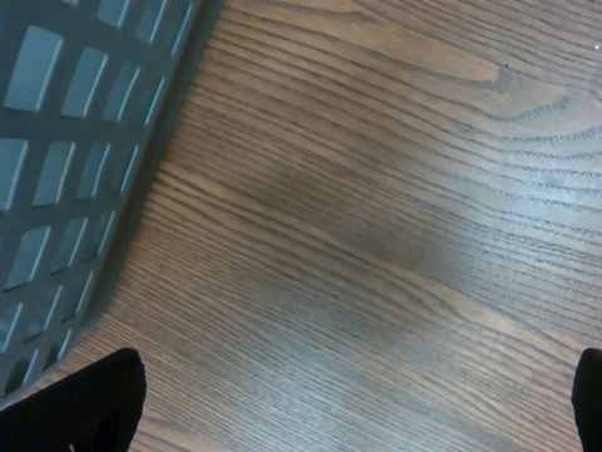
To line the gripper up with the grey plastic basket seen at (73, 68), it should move 0.098 m left and 0.060 m up.
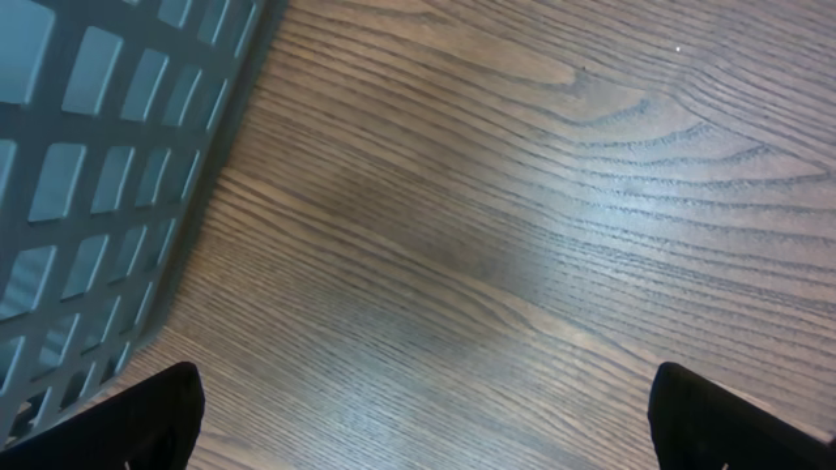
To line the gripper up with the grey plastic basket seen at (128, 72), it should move 0.097 m left and 0.060 m up.
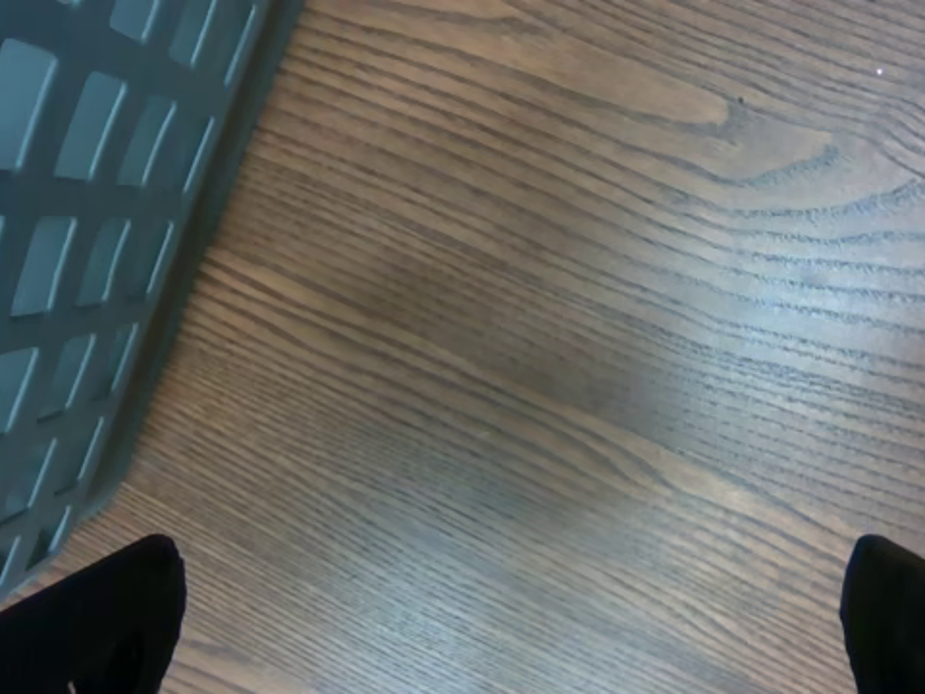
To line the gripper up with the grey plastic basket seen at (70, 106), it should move 0.099 m left and 0.059 m up.
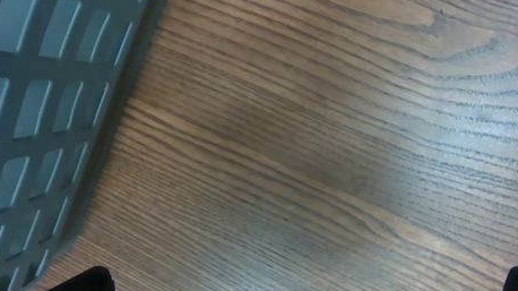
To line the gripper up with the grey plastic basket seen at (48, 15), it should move 0.099 m left and 0.060 m up.
